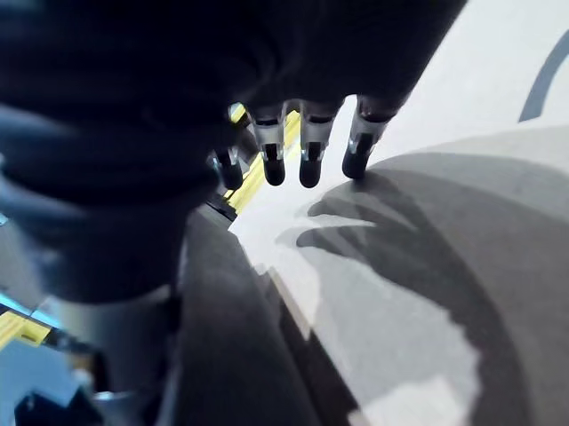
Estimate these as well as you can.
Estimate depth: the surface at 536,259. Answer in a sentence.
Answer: The z-distance from the camera to the surface at 536,259 is 0.065 m.
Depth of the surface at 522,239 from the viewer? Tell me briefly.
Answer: The depth of the surface at 522,239 is 0.070 m.
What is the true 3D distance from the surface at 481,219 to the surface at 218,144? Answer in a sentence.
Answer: The direct distance between the surface at 481,219 and the surface at 218,144 works out to 0.076 m.
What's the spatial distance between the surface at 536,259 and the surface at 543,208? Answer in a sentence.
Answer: Measured point to point, the surface at 536,259 and the surface at 543,208 are 0.015 m apart.
